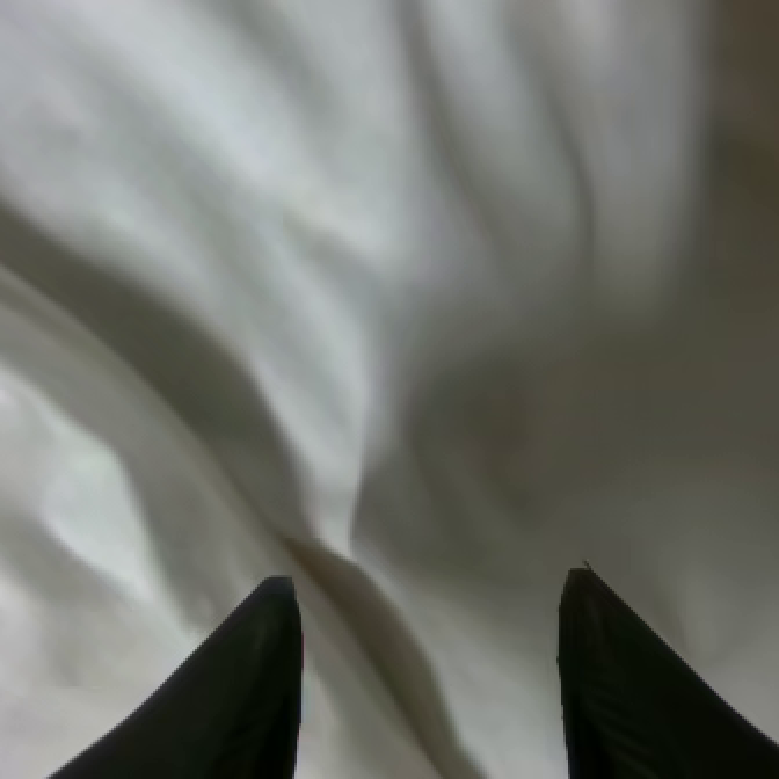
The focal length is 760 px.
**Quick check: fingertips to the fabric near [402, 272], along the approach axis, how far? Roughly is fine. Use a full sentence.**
In the gripper's forward direction, the gap from the tips to the fabric near [402, 272] measures 4 cm.

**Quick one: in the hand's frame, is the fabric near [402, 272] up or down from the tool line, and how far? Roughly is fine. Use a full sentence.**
For the arm to point straight at the fabric near [402, 272], its up/down shift in the gripper's own frame is 3 cm up.

